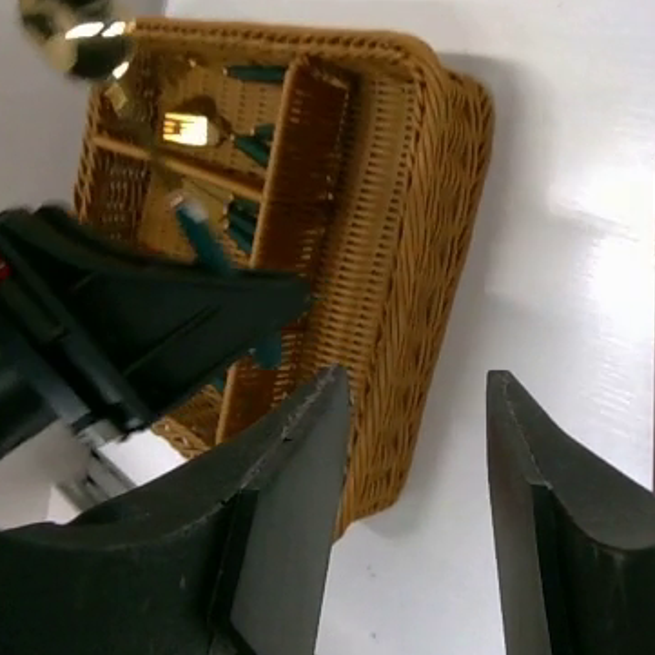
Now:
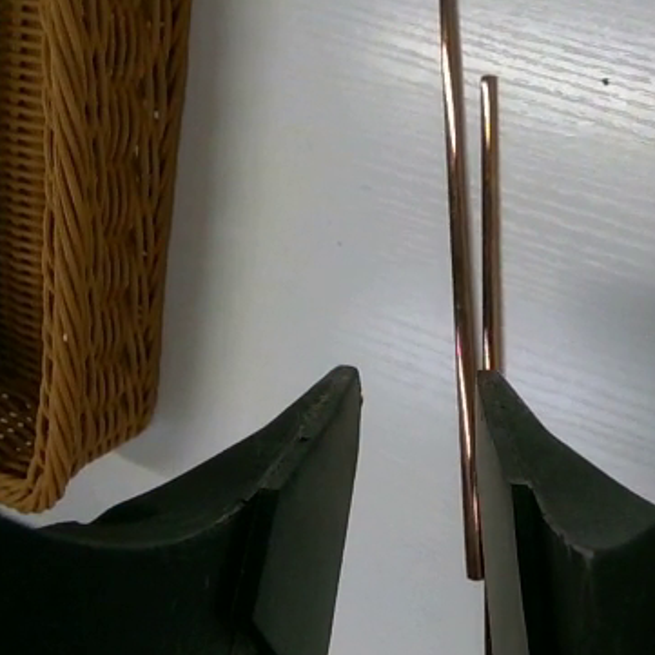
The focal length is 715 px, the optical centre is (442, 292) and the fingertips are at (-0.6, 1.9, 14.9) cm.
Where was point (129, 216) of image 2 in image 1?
[419, 336]
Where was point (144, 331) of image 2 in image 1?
[409, 425]
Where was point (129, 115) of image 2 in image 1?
[434, 268]
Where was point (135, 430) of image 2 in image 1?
[388, 503]
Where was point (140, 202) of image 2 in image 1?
[427, 328]
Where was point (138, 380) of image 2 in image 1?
[399, 462]
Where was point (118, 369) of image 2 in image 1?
[390, 449]
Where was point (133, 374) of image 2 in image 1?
[397, 456]
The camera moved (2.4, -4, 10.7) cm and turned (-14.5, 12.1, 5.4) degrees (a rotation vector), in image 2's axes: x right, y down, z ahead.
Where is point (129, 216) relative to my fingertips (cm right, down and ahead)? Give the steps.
Match in image 1: (419, 336)
Lens distortion: small
With the camera's turn undone = (419, 336) rotated by (14.5, -12.1, -5.4) degrees = (258, 161)
Disparity in x = 258 - 129 = 129 px
Pixels from centre = 258 - 442 = -184 px
Depth = (focal length * move right - pixels from centre * move ahead) / disparity = (715 * 2.4 - (-184) * 10.7) / 129 = (1716 - (-1968.8)) / 129 = 3684.8 / 129 = 28.6 cm
Right of the camera = (x - centre x) * depth / focal length = (129 - 442) * 28.6 / 715 = -12.5 cm
Down from the camera = (y - centre y) * depth / focal length = (216 - 292) * 28.6 / 715 = -3.0 cm
Offset = (right, down, depth) - fingertips = (-12.5, -3.0, 28.6) - (-0.6, 1.9, 14.9) = (-11.9, -4.9, 13.7) cm
Between the fingers? no
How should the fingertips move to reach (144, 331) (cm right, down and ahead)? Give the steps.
Match in image 1: (409, 425)
Lens distortion: small
With the camera's turn undone = (409, 425) rotated by (14.5, -12.1, -5.4) degrees = (259, 253)
Disparity in x = 259 - 144 = 115 px
Pixels from centre = 259 - 442 = -183 px
Depth = (focal length * move right - pixels from centre * move ahead) / disparity = (715 * 2.4 - (-183) * 10.7) / 115 = (1716 - (-1958.1)) / 115 = 3674.1 / 115 = 31.9 cm
Right of the camera: about -13.5 cm
Down from the camera: about 1.7 cm
Offset = (right, down, depth) - fingertips = (-13.5, 1.7, 31.9) - (-0.6, 1.9, 14.9) = (-12.9, -0.2, 17.0) cm
Between the fingers? no
